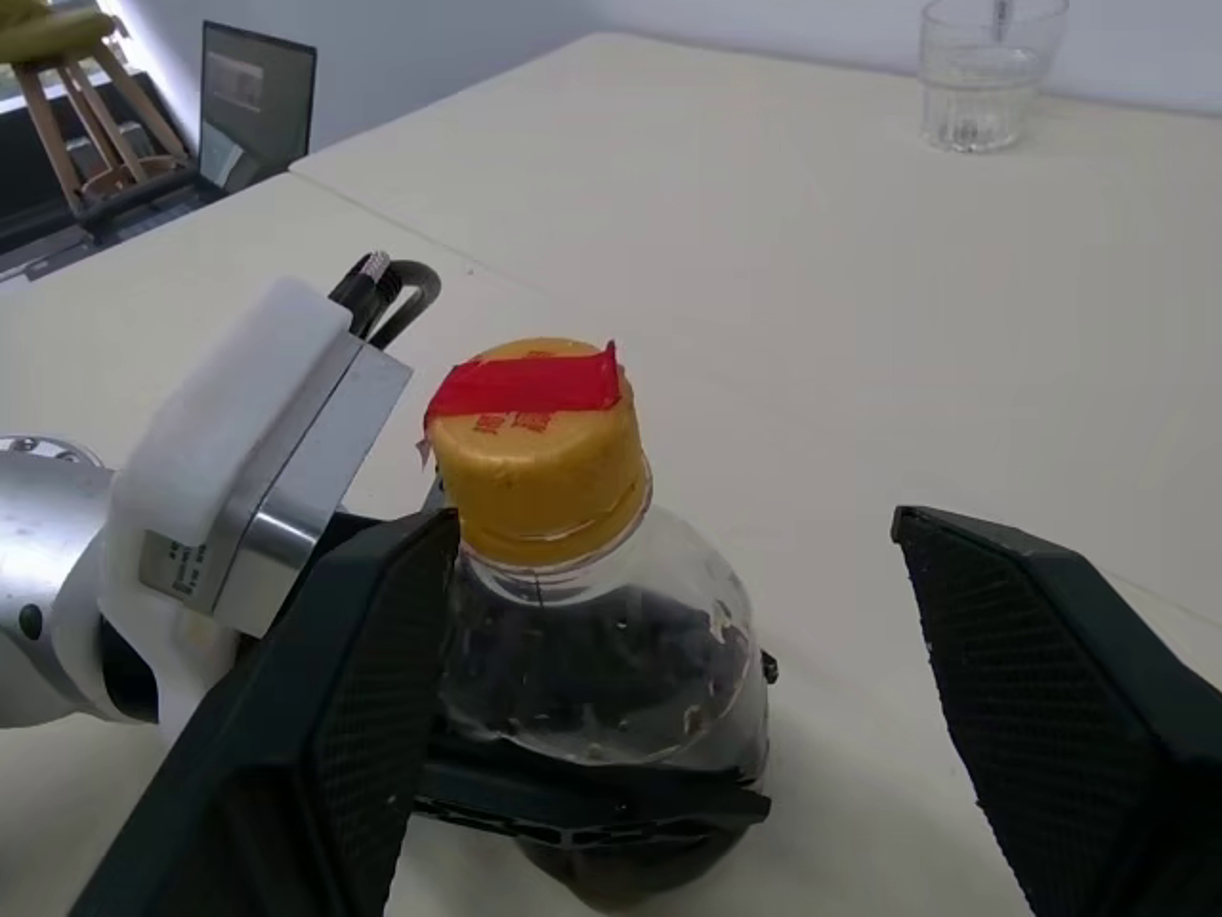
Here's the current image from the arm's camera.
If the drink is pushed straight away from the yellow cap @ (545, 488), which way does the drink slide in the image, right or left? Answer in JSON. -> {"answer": "right"}
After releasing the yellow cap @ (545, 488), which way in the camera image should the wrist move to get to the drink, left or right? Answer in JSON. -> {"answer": "right"}
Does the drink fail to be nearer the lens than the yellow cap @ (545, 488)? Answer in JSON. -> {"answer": "yes"}
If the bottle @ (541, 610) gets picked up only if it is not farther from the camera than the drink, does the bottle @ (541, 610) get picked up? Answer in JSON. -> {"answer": "yes"}
